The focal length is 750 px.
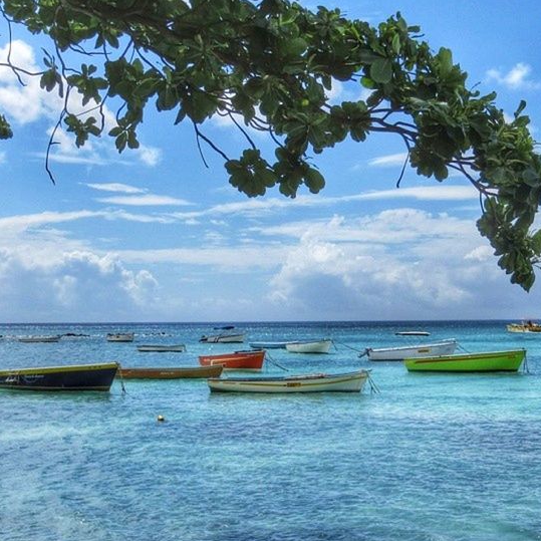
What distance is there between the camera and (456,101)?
3.25 metres

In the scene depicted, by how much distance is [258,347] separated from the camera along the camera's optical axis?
68215 millimetres

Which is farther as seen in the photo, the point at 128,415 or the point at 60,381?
the point at 60,381

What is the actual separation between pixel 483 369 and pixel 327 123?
124 feet

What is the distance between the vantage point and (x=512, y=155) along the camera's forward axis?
3.23 m

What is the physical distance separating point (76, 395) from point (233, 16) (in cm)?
2905

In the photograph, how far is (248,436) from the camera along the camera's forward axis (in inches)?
800

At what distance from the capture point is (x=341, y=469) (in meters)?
15.9

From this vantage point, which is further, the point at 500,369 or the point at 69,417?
the point at 500,369

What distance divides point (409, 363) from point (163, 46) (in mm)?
38774

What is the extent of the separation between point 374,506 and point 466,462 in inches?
174

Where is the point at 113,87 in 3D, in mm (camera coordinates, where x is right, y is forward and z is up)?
(-844, 4003, 985)

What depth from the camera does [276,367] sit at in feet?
162

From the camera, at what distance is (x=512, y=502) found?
13.2m

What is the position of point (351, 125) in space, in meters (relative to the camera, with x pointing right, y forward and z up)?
(0.42, 3.84, 0.74)

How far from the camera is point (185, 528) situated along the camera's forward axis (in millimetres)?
11804

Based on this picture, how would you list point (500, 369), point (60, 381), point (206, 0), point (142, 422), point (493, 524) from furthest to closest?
point (500, 369)
point (60, 381)
point (142, 422)
point (493, 524)
point (206, 0)

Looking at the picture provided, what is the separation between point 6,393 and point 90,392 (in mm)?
3784

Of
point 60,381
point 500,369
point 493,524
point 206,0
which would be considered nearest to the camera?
point 206,0

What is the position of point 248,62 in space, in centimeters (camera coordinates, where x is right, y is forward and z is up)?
(-11, 369, 103)

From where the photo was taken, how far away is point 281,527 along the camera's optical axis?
1177cm

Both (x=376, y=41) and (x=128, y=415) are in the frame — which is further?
(x=128, y=415)

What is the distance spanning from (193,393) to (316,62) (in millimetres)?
28070
